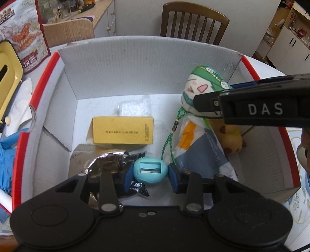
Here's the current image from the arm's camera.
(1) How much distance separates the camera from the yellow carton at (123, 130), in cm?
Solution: Roughly 15.6 centimetres.
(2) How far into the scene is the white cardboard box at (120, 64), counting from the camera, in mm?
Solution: I'd say 185 millimetres.
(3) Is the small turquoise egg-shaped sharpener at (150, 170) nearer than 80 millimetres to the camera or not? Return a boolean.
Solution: False
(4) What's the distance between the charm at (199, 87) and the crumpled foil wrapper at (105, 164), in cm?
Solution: It's about 12.8 centimetres.
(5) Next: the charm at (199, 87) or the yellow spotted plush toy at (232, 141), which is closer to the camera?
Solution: the charm
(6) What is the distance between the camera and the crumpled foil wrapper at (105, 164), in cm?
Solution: 13.8 centimetres.
